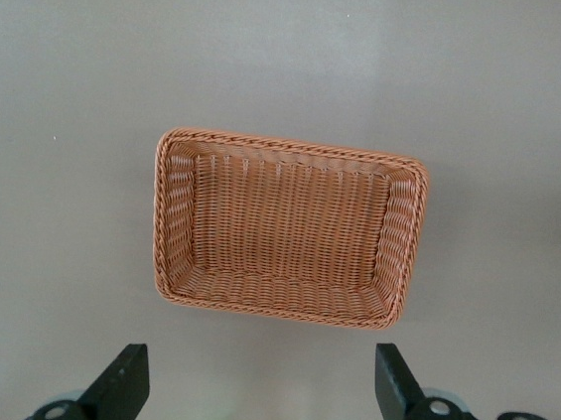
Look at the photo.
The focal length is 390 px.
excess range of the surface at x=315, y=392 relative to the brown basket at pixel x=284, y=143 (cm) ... 17.1
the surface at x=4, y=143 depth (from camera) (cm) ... 55.4
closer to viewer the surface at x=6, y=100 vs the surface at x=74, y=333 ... surface at x=6, y=100
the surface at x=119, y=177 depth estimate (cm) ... 55.8
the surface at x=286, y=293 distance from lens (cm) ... 55.7
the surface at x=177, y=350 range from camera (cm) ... 63.4
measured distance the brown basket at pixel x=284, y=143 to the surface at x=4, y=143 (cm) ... 41.1
